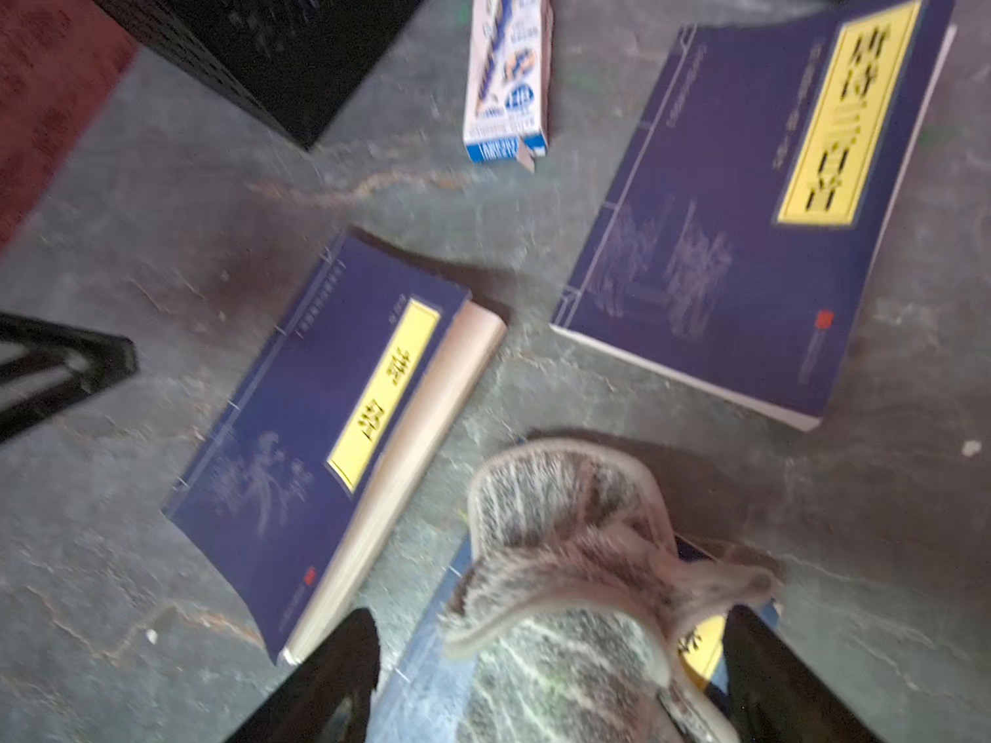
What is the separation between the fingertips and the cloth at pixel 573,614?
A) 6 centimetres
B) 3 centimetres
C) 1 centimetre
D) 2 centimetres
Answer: A
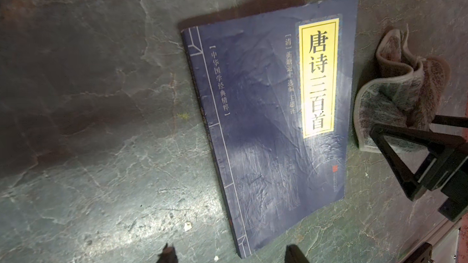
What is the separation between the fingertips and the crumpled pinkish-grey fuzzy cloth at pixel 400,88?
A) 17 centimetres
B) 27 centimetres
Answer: B
